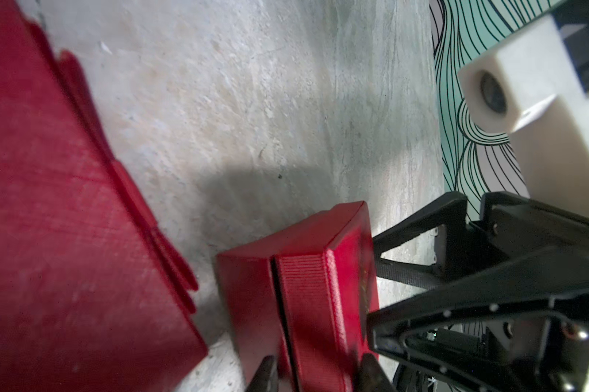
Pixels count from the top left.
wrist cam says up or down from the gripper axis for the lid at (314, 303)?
Up.
